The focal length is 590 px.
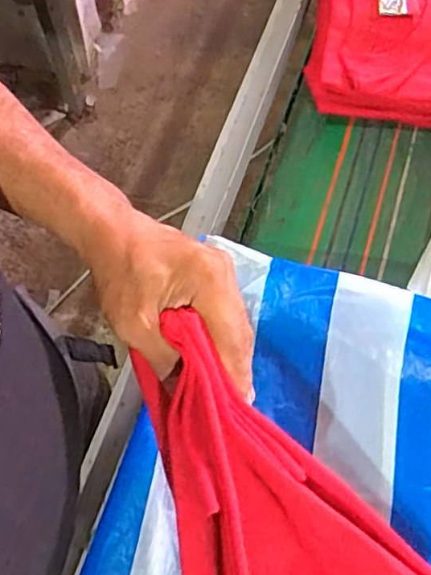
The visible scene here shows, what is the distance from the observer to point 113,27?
166.1 centimetres

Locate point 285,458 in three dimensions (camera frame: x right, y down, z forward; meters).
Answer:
(0.042, 0.100, 0.377)

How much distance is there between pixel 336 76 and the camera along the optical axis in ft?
1.789

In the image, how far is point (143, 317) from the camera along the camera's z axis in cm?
35.8

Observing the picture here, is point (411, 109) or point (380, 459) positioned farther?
point (411, 109)

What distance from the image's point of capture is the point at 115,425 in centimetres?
50.6

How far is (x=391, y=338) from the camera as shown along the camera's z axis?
49.0 cm

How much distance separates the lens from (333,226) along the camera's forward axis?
1.787 feet

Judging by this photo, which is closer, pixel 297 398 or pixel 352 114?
pixel 297 398

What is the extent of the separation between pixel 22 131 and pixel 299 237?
26.9 cm

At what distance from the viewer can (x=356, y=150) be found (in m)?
0.569

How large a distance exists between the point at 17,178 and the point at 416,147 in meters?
0.391

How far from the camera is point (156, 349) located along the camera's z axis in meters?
0.368

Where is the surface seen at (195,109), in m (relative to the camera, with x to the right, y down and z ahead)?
(-0.055, -0.500, 1.589)

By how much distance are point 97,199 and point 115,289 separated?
0.201 ft

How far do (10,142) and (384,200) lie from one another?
347 mm

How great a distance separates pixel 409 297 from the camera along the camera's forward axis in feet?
1.582

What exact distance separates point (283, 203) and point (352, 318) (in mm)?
132

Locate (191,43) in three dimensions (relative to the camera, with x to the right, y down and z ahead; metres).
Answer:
(-0.072, -0.741, 1.697)

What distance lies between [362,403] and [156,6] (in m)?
1.627
